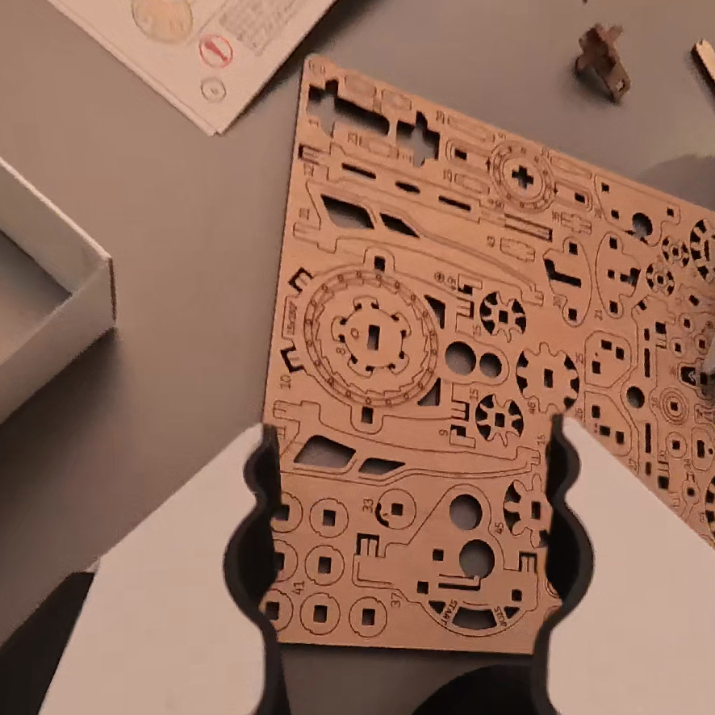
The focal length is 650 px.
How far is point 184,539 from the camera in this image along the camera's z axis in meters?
0.10

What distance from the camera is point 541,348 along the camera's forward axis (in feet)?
0.67

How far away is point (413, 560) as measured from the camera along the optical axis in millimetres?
168

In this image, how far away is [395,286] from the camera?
0.20 meters

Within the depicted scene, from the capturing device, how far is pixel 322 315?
0.19m

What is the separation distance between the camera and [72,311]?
14.0 cm

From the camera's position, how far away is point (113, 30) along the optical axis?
0.643 feet
